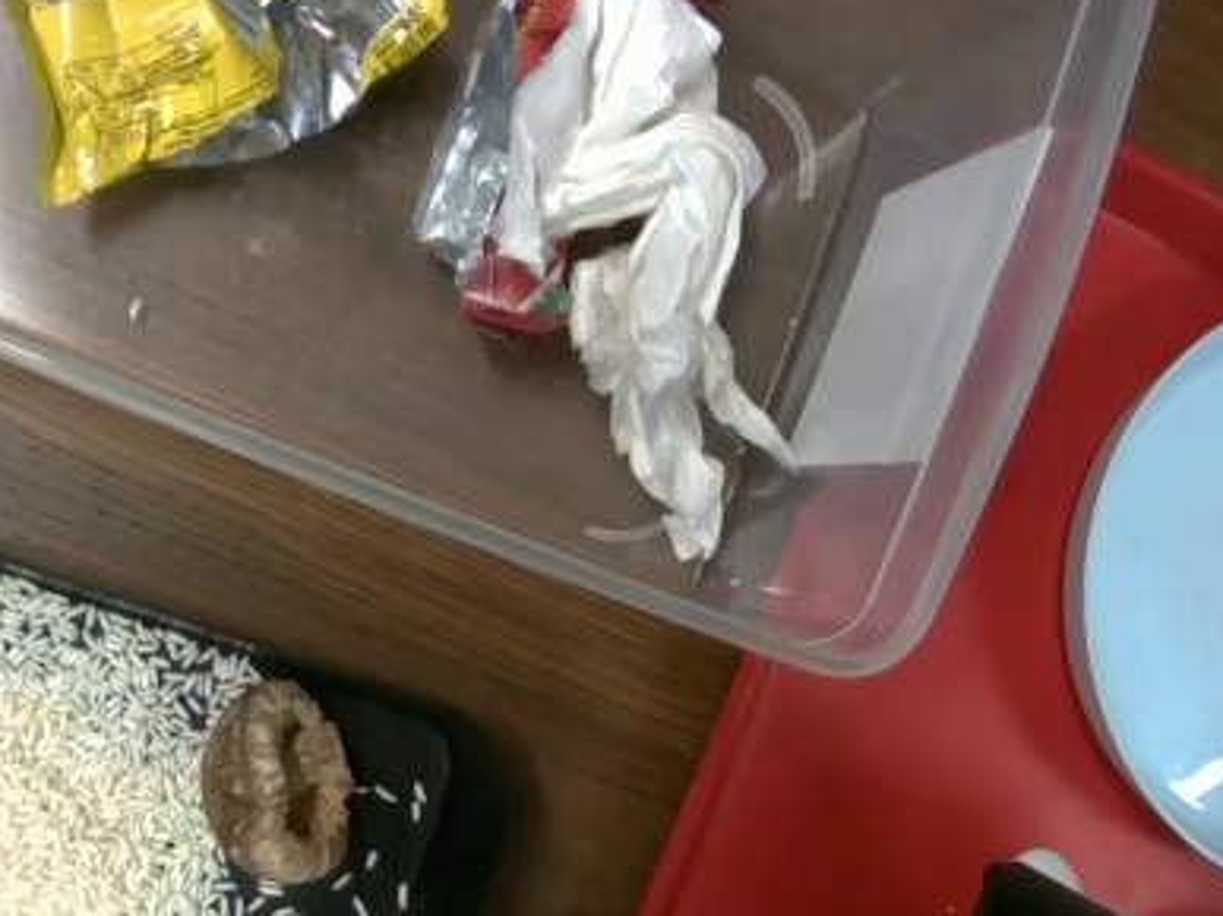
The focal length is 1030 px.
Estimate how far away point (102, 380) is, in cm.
27.0
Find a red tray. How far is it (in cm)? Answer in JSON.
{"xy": [880, 781], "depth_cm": 30.7}
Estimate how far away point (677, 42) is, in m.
0.246
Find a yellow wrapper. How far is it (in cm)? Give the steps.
Position in the image: (150, 55)
Edges: (43, 93), (276, 49)
Span in the image = √((276 − 43)² + (93 − 49)²) = 237 px
True span ≈ 5.8 cm
Distance from the camera = focal length × true span ÷ span in the image = 1030 × 5.8 ÷ 237 = 25.2 cm
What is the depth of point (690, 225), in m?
0.239
